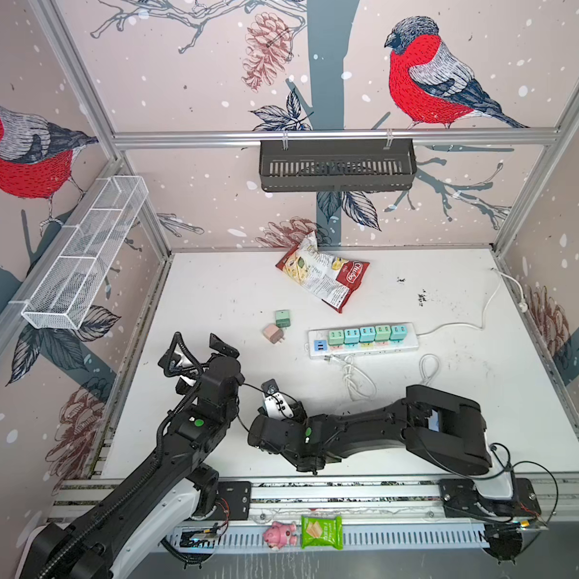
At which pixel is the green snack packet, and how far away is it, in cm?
(315, 530), 70.0 cm
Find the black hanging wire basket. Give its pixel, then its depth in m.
(341, 165), 1.076 m
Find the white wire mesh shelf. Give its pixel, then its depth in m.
(63, 292), 0.725 m
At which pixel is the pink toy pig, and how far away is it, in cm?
(278, 536), 68.8 cm
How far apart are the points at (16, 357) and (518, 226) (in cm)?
138.3
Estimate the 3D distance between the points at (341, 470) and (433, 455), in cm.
21.2
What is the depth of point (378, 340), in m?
0.951
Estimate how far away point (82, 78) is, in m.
0.815
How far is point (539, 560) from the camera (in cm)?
68.7
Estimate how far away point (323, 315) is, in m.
1.062
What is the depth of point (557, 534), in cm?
70.8
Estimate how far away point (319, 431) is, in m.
0.627
